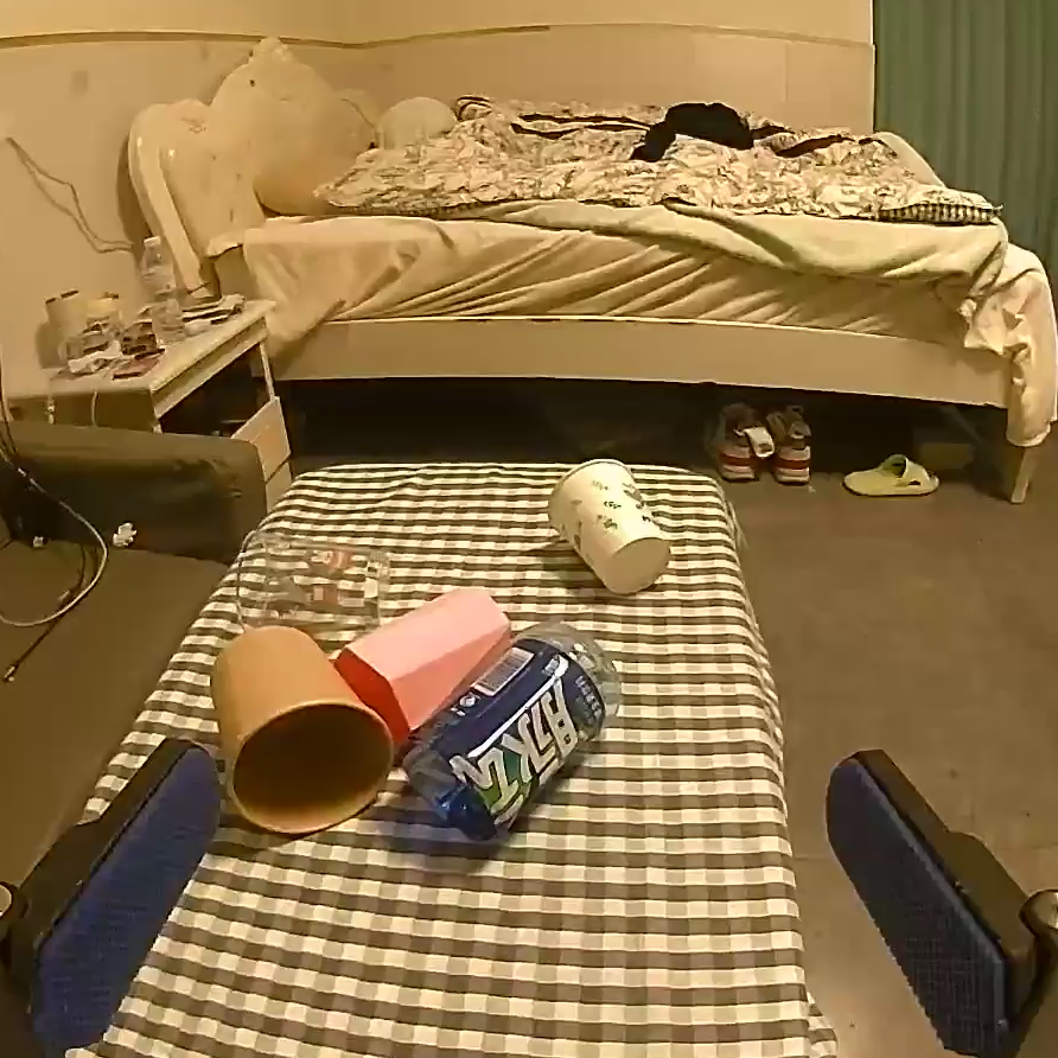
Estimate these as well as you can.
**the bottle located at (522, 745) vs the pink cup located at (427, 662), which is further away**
pink cup

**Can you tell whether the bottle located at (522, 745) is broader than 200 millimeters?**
Nope.

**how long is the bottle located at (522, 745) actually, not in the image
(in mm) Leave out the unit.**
119

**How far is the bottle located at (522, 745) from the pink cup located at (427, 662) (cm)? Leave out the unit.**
8.2

